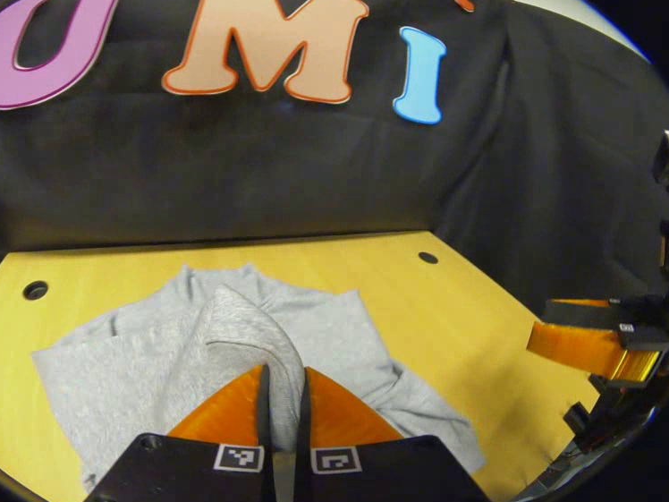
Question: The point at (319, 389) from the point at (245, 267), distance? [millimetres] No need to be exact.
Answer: 384

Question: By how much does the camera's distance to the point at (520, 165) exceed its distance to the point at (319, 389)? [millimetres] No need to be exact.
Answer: 559

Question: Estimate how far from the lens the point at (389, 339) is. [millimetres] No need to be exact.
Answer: 403

